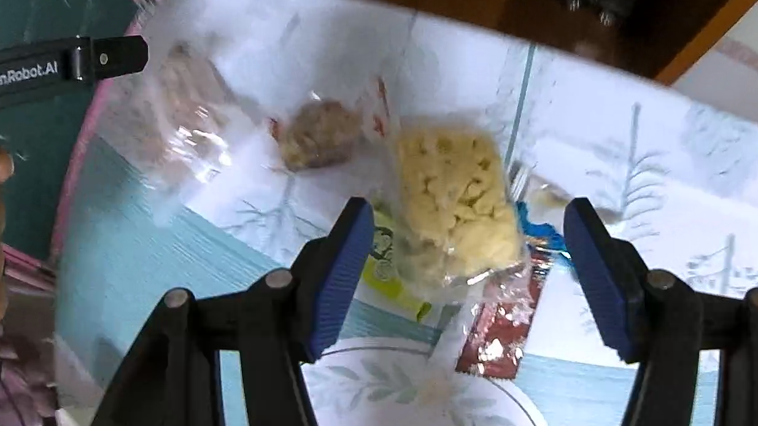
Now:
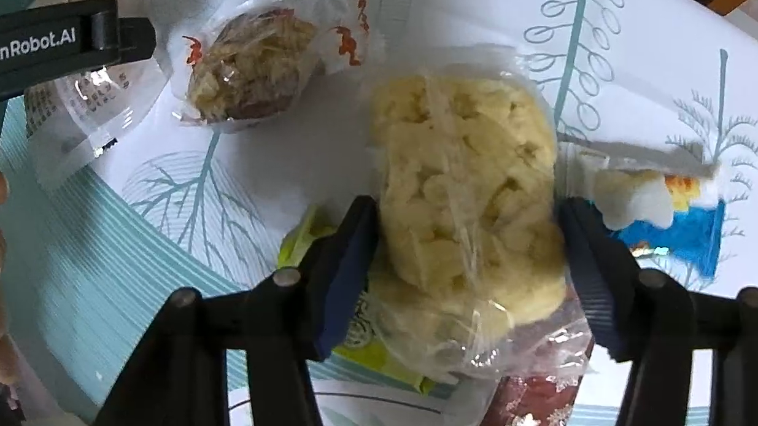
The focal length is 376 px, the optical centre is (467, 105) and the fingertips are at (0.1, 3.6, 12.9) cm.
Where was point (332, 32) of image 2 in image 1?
[369, 118]
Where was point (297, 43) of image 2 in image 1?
[347, 125]
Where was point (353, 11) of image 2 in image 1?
[380, 104]
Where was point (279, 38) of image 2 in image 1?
[335, 121]
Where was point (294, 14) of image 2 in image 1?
[342, 106]
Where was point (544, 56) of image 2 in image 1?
[498, 123]
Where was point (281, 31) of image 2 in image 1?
[336, 117]
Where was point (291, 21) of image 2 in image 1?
[342, 112]
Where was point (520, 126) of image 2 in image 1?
[479, 152]
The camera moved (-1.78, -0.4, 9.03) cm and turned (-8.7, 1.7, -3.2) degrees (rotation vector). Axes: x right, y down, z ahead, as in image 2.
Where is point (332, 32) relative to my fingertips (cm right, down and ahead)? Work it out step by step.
Match in image 1: (369, 118)
Lens distortion: too large to triangulate
Estimated depth ~ 12.3 cm
Right of the camera ~ -4.7 cm
Down from the camera ~ -2.6 cm
From the fingertips = (right, down, depth) - fingertips = (-4.7, -2.6, 12.3) - (0.1, 3.6, 12.9) = (-4.8, -6.2, -0.6) cm
Between the fingers? no
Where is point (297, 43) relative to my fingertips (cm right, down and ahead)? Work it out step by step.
Match in image 1: (347, 125)
Lens distortion: too large to triangulate
Estimated depth ~ 11.6 cm
Right of the camera ~ -5.7 cm
Down from the camera ~ -2.1 cm
From the fingertips = (right, down, depth) - fingertips = (-5.7, -2.1, 11.6) - (0.1, 3.6, 12.9) = (-5.8, -5.7, -1.3) cm
Between the fingers? no
